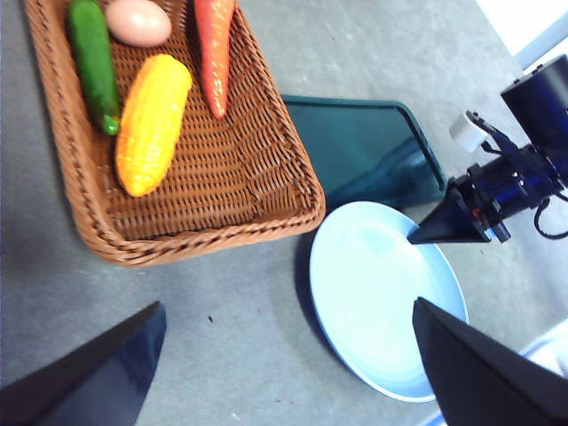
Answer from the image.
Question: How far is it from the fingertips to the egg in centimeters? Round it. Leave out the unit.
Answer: 35

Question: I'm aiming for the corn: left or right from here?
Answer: left

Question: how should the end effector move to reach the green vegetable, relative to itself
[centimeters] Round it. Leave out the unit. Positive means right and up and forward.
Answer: (-16, 7, 25)

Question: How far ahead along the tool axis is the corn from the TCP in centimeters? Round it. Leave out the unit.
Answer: 21

